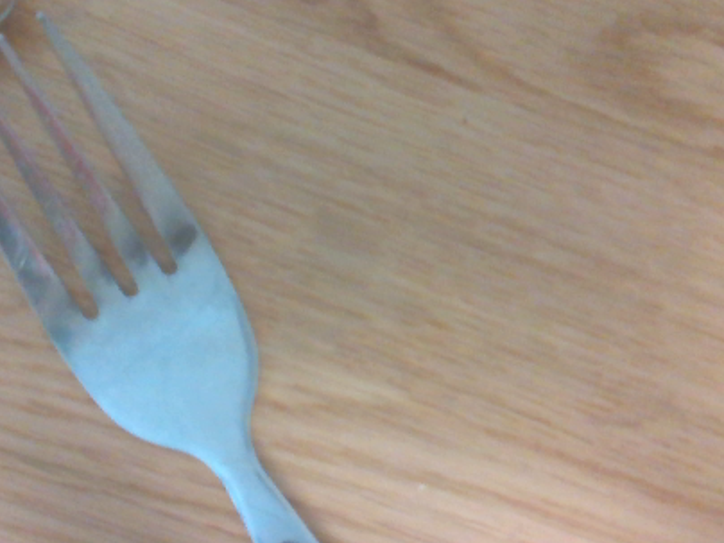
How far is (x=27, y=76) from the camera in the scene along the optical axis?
0.168m

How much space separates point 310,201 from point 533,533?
0.060 metres

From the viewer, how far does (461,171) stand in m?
0.170

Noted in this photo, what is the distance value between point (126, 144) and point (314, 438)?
54 millimetres

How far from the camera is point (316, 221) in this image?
167 mm

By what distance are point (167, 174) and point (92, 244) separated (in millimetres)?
16

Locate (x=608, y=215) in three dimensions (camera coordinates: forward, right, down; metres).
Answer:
(0.171, 0.038, -0.009)

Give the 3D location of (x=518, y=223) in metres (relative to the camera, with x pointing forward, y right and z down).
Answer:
(0.170, 0.024, -0.007)

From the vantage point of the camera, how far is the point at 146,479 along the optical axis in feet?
0.517

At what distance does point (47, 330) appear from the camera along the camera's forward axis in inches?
6.32

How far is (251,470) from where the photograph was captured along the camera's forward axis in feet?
0.516

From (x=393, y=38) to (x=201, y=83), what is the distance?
0.031 m

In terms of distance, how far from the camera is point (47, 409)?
0.159m

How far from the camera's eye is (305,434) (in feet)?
0.528

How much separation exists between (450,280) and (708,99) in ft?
0.167

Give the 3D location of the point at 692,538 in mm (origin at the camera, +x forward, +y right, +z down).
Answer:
(162, 49, 40)

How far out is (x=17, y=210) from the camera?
0.539 feet

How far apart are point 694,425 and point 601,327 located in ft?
0.066
